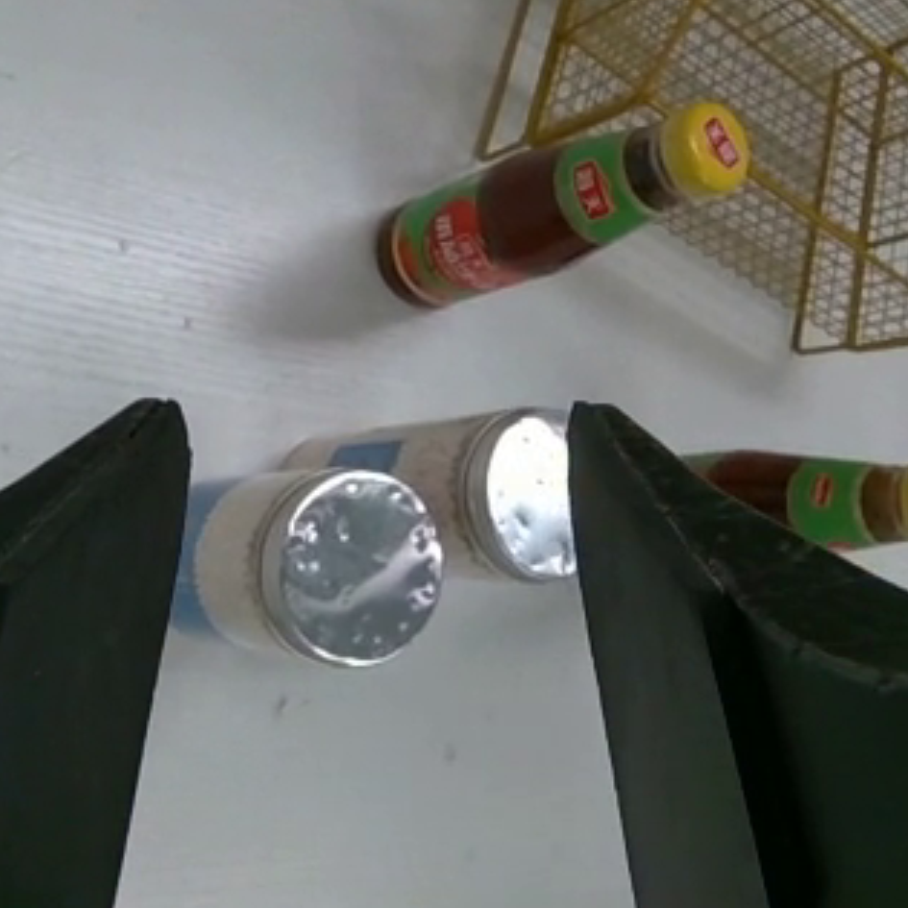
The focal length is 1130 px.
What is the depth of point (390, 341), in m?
0.527
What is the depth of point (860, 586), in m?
0.084
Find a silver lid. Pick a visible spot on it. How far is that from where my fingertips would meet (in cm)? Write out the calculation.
Where the fingertips would meet: at (376, 427), depth: about 14.9 cm
Silver lid: at (350, 575), depth: about 32.8 cm
Forward = object depth - fingertip depth = 32.8 - 14.9 = 17.9 cm
Right of the fingertips: about -1.5 cm
Down from the fingertips: about 6.2 cm
Total distance = sqrt(forward^2 + right^2 + down^2) = sqrt(17.9^2 + (-1.5)^2 + 6.2^2) = 19.0 cm
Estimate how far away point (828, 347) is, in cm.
68.9
